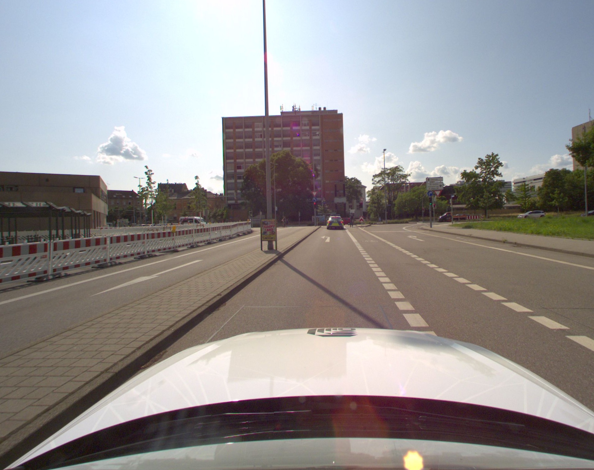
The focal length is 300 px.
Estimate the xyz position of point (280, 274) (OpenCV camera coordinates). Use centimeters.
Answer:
(-40, 104, 818)

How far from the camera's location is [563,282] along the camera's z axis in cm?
610

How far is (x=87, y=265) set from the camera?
10.7 meters

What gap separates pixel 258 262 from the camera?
9.42 meters

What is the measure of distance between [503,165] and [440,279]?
72642 mm

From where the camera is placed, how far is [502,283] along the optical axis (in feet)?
20.4

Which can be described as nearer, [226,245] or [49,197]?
[226,245]

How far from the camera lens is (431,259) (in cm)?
1004

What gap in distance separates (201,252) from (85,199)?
956 inches

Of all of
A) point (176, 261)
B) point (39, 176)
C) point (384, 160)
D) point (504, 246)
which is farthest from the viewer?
point (384, 160)

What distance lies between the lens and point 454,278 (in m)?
6.82

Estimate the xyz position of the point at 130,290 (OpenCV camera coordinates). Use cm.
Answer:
(-356, 117, 699)

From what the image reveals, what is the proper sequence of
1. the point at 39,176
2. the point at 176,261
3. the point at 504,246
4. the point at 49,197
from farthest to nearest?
1. the point at 39,176
2. the point at 49,197
3. the point at 504,246
4. the point at 176,261

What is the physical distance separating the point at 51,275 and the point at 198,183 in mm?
22189

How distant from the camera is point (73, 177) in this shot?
38939 millimetres

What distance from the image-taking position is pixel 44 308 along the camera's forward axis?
19.7ft

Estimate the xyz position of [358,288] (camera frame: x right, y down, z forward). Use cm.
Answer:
(135, 111, 628)

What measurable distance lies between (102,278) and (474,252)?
12.8 metres

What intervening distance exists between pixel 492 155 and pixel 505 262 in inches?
2873

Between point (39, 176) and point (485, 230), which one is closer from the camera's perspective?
point (485, 230)

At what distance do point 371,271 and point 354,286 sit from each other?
186 centimetres

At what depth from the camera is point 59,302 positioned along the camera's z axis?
6.34 metres

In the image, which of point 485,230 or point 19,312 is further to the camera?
point 485,230
